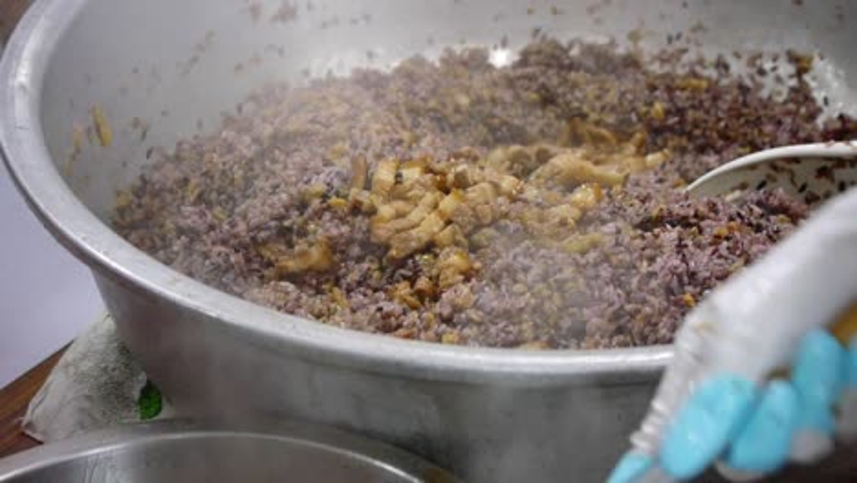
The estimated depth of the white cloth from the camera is 1.2 m.
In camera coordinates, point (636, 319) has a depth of 1.0 m.
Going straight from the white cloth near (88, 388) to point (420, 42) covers 0.5 m.
